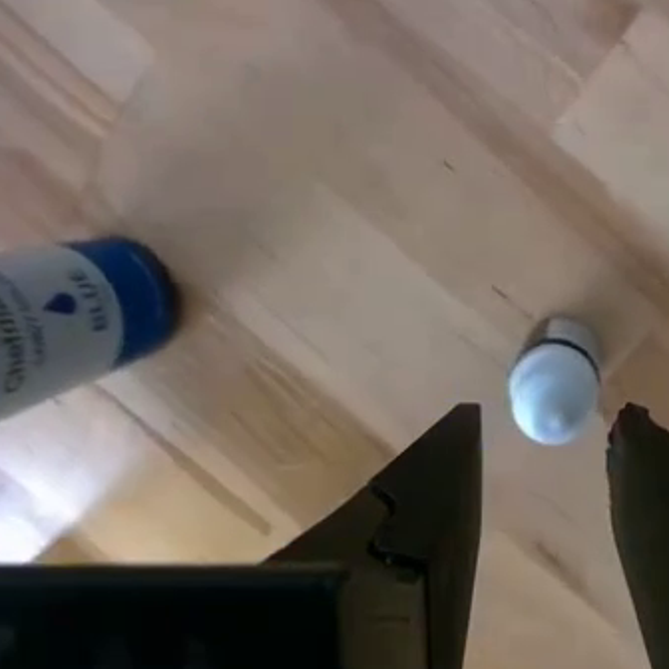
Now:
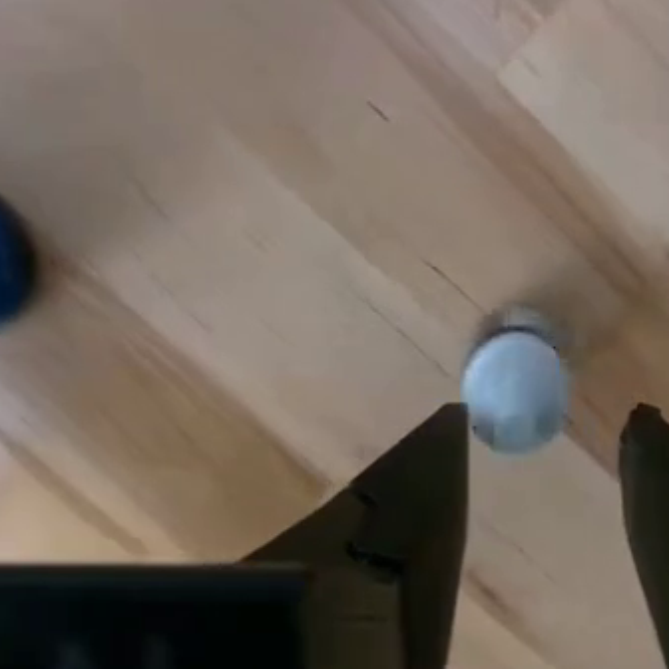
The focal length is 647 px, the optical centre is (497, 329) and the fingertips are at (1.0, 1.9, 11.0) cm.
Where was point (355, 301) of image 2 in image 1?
[432, 319]
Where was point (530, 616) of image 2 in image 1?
[585, 576]
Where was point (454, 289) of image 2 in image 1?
[513, 306]
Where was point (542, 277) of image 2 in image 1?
[585, 293]
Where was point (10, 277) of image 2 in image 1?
[162, 314]
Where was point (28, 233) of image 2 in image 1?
[171, 277]
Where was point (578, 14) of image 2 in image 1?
[613, 75]
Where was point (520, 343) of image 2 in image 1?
[555, 353]
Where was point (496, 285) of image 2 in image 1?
[546, 301]
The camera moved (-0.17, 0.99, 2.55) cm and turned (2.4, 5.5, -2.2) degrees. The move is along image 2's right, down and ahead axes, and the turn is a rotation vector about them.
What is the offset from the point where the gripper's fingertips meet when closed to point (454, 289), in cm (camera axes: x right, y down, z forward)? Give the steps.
Same point in image 1: (513, 306)
Lens distortion: small
Corrected for the turn = (513, 306) rotated by (-2.4, -5.5, 2.2) degrees = (451, 333)
Disparity in y = 333 - 289 = 44 px
Pixels from centre = 333 - 329 = 4 px
Depth = (focal length * move down - pixels from centre * move ahead) / disparity = (647 * 0.99 - 4 * 2.55) / 44 = (640.53 - 10.2) / 44 = 630.33 / 44 = 14.3 cm
Right of the camera = (x - centre x) * depth / focal length = (454 - 497) * 14.3 / 647 = -1.0 cm
Down from the camera = (y - centre y) * depth / focal length = (289 - 329) * 14.3 / 647 = -0.9 cm
Offset = (right, down, depth) - fingertips = (-1.0, -0.9, 14.3) - (1.0, 1.9, 11.0) = (-2.0, -2.8, 3.3) cm
Between the fingers? no
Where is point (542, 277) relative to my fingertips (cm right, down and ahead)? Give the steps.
Same point in image 1: (585, 293)
Lens distortion: small
Corrected for the turn = (585, 293) rotated by (-2.4, -5.5, 2.2) degrees = (523, 323)
Disparity in y = 323 - 277 = 46 px
Pixels from centre = 323 - 329 = -6 px
Depth = (focal length * move down - pixels from centre * move ahead) / disparity = (647 * 0.99 - (-6) * 2.55) / 46 = (640.53 - (-15.3)) / 46 = 655.83 / 46 = 14.3 cm
Right of the camera = (x - centre x) * depth / focal length = (542 - 497) * 14.3 / 647 = 1.0 cm
Down from the camera = (y - centre y) * depth / focal length = (277 - 329) * 14.3 / 647 = -1.1 cm
Offset = (right, down, depth) - fingertips = (1.0, -1.1, 14.3) - (1.0, 1.9, 11.0) = (0.0, -3.0, 3.3) cm
Between the fingers? no
